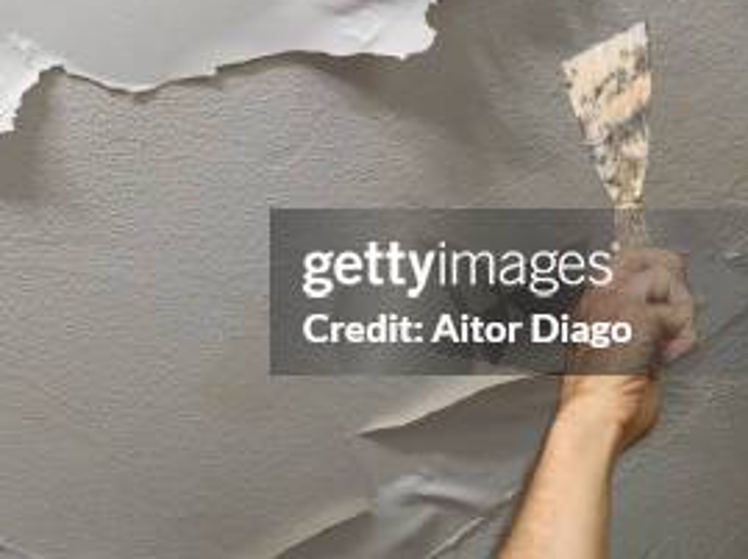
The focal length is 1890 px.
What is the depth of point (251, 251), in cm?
107.9
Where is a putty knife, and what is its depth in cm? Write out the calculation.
Position in the image: (615, 120)
Endpoints: (607, 40), (629, 243)
Size in pixels = √((629 - 607)² + (243 - 40)²) = 204 px
Real size ≈ 11.5 cm
Distance from the camera = focal length × real size / size in pixels = 1890 × 11.5 / 204 = 106.5 cm
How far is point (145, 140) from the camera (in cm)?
106.0
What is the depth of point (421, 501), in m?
1.131
